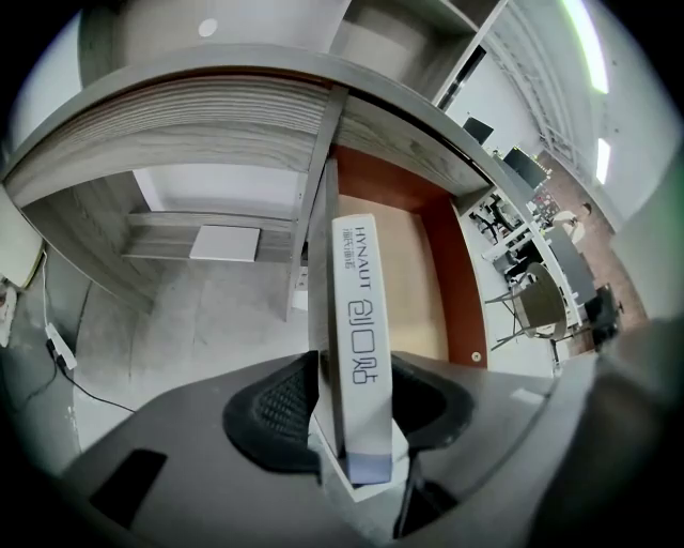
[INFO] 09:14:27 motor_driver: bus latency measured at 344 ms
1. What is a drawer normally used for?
A drawer is normally used for storing things out of sight.
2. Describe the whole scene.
A gripper holds a narrow white box with dark printed lettering in front of a grey wood-grain desk with an open drawer. The drawer has reddish-brown sides and a pale base, and nothing is visible in the part of it that can be seen. To the right is a bright room with a chair, monitors, ceiling lights and a person in the background.
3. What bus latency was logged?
The logged bus latency was 344 ms.
4. What depth does the camera see the spot at pixel [385, 383] at?
63 mm
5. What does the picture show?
It shows a fisheye view of a gripper holding a printed white box by an open desk drawer.
6. How much distance separates the camera from the slim white box at [358, 321]?
69 mm
7. i need the depth for the spot at pixel [481, 178]
144 mm
